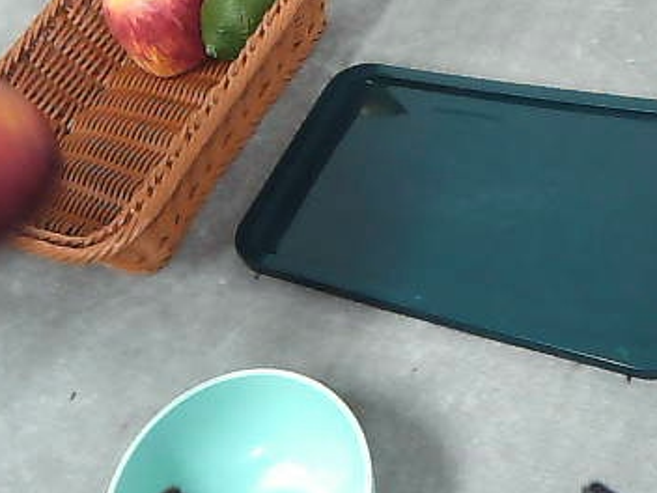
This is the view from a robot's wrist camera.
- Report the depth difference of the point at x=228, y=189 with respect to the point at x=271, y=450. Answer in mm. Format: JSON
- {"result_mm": 129}
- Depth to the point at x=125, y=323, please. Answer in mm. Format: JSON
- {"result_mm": 500}
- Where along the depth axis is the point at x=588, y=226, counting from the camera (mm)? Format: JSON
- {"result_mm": 427}
